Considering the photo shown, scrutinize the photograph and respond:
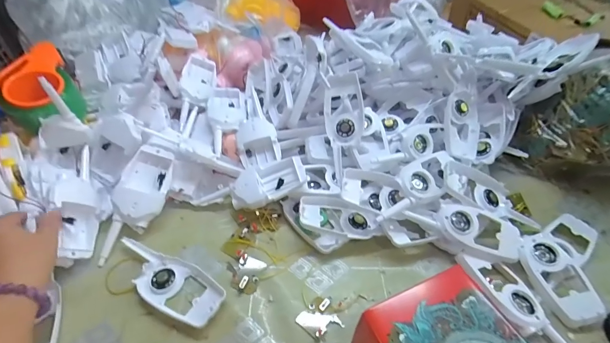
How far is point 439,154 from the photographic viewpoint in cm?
46.8

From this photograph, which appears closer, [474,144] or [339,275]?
[339,275]

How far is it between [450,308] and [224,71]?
0.554 meters

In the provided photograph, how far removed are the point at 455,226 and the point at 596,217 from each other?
25.4 centimetres

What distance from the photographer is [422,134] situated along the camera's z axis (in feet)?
1.580

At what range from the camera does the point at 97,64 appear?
580 millimetres

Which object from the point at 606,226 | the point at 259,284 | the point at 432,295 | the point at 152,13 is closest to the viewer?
the point at 432,295

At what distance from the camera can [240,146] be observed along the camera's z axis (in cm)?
49.8

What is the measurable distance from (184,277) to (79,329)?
11.8 cm

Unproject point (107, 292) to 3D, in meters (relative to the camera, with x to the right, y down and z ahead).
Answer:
(-0.239, 0.146, 0.387)

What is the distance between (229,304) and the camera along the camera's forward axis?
1.254 ft

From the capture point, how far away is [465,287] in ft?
1.001

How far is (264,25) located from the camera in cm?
72.8

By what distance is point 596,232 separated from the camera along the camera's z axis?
0.450 meters

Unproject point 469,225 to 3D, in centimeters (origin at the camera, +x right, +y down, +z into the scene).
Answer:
(21.5, 7.1, 41.9)

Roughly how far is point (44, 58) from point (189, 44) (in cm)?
23.2

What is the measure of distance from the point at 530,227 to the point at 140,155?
56.8cm

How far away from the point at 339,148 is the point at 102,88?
17.35 inches

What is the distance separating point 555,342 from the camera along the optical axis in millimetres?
353

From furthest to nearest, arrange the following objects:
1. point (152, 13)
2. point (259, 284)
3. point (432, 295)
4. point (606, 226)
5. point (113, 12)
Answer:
1. point (152, 13)
2. point (113, 12)
3. point (606, 226)
4. point (259, 284)
5. point (432, 295)

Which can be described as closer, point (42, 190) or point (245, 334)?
point (245, 334)

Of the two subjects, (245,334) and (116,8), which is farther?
(116,8)

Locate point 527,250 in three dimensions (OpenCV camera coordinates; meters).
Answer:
(0.287, 0.102, 0.412)
